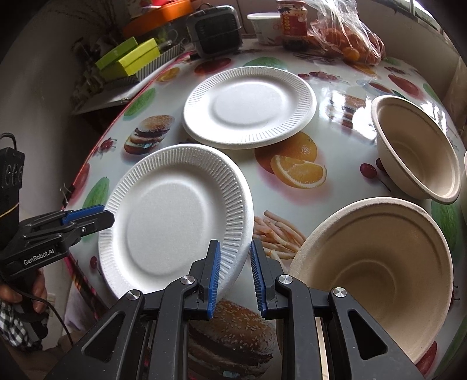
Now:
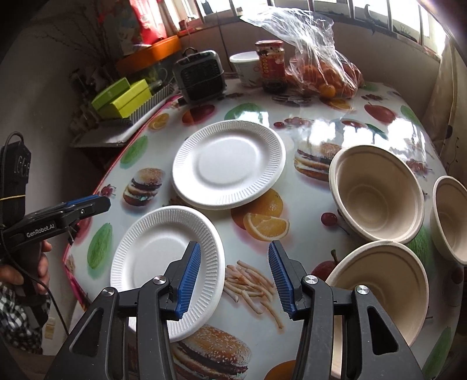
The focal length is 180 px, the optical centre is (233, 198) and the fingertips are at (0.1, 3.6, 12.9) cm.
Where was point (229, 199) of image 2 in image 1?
[253, 138]
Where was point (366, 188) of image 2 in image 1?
[400, 146]
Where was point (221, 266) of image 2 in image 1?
[249, 215]
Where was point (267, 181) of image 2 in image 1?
[296, 123]
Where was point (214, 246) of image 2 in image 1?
[238, 188]
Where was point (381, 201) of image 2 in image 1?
[416, 161]
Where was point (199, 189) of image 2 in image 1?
[216, 129]
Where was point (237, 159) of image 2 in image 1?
[260, 101]
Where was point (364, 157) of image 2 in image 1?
[400, 112]
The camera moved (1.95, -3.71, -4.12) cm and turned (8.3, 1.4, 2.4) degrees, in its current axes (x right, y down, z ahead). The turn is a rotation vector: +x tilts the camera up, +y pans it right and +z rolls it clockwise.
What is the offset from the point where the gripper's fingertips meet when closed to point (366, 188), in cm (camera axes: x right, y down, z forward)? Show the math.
Match in image 1: (400, 146)
Lens distortion: too large to triangulate
Estimated depth ≈ 19.1 cm
Right of the camera ≈ 17.7 cm
Down from the camera ≈ -1.3 cm
Offset = (right, down, depth) − fingertips = (17.7, -1.3, 19.1) − (0.1, 3.6, 12.9) = (17.6, -4.9, 6.2) cm
If I closed now, would that point be between the fingertips? no
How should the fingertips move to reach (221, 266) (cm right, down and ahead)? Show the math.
Match in image 1: (249, 215)
Lens distortion: too large to triangulate
Estimated depth ≈ 17.3 cm
Right of the camera ≈ -1.2 cm
Down from the camera ≈ 6.9 cm
Offset = (right, down, depth) − fingertips = (-1.2, 6.9, 17.3) − (0.1, 3.6, 12.9) = (-1.3, 3.3, 4.4) cm
If I closed now, would that point be between the fingertips? no
